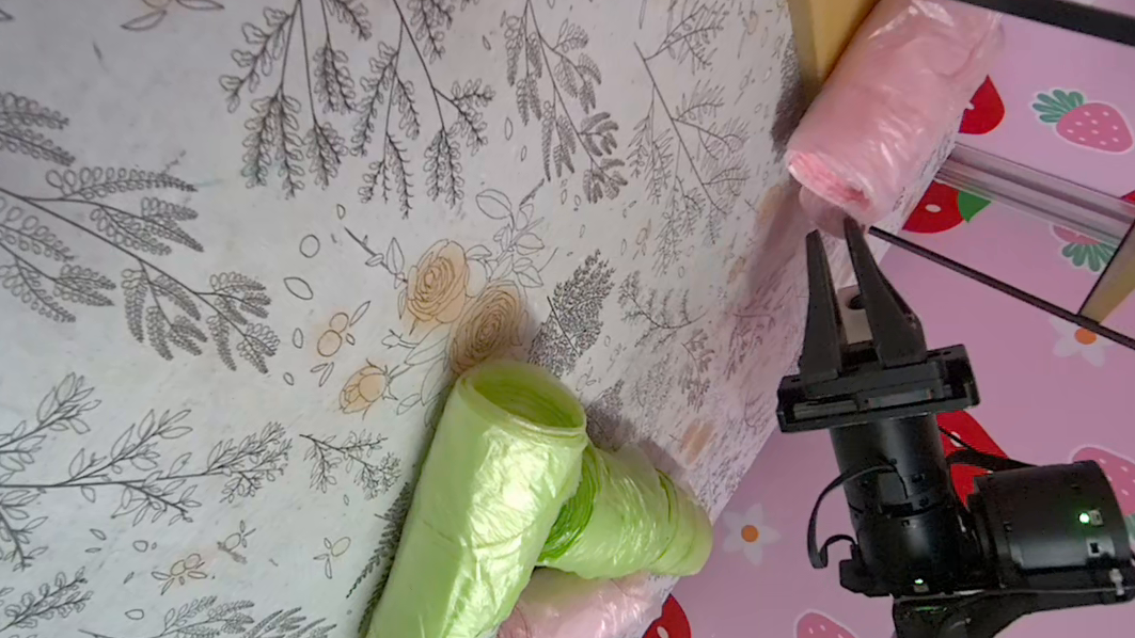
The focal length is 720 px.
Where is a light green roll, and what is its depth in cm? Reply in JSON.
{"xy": [508, 446], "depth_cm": 23.6}
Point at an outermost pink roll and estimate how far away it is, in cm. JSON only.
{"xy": [871, 140], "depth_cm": 35.0}
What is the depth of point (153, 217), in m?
0.148
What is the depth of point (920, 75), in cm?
35.5
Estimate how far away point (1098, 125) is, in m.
0.686
